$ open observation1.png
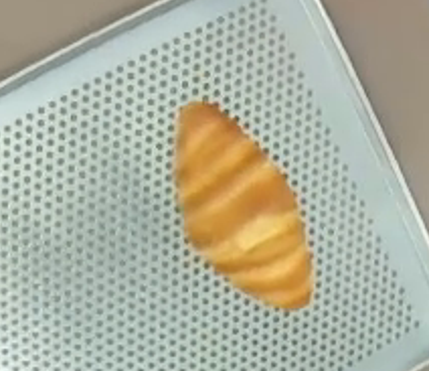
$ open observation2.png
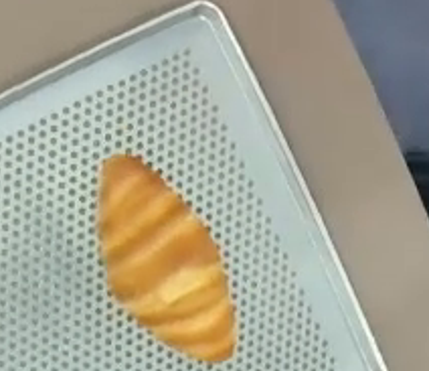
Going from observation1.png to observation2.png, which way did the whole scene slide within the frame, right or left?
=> Left.
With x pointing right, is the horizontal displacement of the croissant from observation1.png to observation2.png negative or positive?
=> Negative.
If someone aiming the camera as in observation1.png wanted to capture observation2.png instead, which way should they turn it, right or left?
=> Right.
